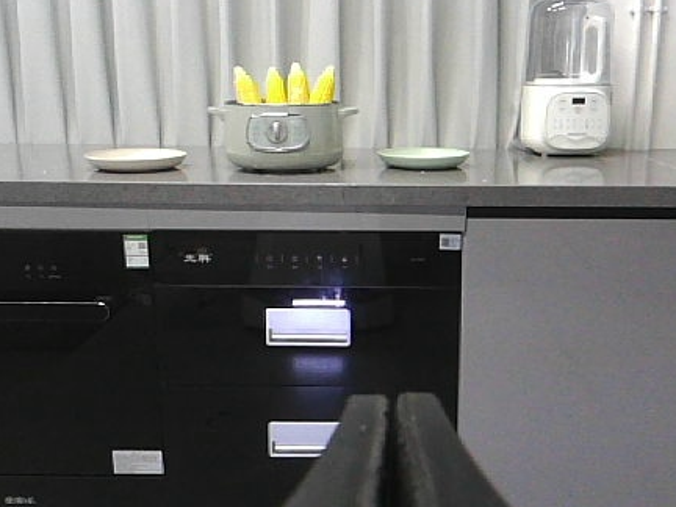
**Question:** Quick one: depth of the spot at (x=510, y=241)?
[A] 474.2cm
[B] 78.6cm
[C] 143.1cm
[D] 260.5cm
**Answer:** C

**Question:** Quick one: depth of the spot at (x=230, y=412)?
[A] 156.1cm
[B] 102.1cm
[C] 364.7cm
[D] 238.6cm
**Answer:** A

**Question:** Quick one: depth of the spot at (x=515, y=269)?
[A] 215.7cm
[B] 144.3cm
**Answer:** B

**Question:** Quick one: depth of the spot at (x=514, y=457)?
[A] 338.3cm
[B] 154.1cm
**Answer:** B

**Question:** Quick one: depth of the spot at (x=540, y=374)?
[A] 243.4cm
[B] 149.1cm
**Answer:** B

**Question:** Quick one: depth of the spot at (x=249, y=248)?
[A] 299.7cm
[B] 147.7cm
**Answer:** B

